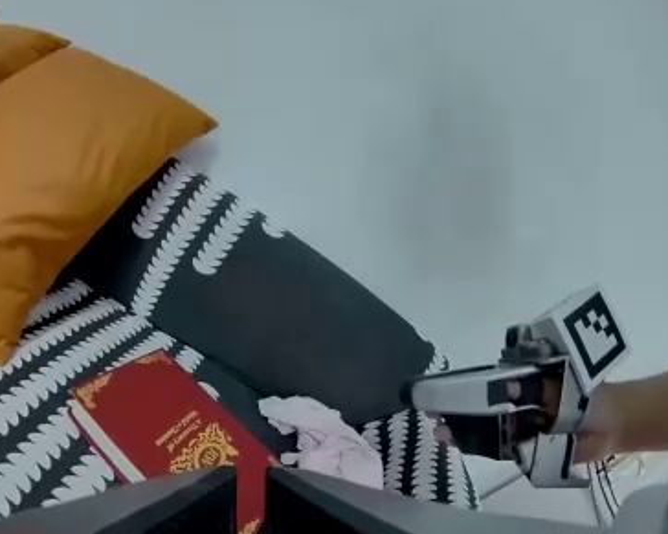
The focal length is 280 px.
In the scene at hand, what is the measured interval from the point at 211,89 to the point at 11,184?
0.37 metres

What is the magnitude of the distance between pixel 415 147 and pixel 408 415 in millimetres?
535

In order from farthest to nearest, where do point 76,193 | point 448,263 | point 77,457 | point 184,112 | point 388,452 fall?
point 448,263, point 388,452, point 184,112, point 76,193, point 77,457

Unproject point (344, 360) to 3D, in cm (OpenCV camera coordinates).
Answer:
(2.6, 18.3, 54.2)

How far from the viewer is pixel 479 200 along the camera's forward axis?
57.1cm

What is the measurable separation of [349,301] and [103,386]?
1.457 feet

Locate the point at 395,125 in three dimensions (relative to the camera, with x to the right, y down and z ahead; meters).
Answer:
(0.118, -0.257, 0.522)

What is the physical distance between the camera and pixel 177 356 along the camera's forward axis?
43.4 centimetres

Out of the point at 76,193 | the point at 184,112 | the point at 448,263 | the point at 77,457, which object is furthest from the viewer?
the point at 448,263

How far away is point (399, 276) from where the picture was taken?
59.6cm

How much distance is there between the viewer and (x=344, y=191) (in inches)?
21.34

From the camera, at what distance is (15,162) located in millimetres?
219

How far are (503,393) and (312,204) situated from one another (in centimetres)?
44.3

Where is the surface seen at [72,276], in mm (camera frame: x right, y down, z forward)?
(-496, -13, 394)

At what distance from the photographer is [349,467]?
37.0 cm

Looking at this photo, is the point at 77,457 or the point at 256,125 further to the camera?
the point at 256,125

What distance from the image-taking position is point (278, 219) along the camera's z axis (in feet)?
1.78

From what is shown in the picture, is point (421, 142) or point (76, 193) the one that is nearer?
point (76, 193)

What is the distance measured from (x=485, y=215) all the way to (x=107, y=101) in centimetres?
69.6

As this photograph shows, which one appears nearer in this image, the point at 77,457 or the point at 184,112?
the point at 77,457

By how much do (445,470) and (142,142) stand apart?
2.431 feet

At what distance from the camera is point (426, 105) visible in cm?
51.9

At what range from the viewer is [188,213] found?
448 millimetres
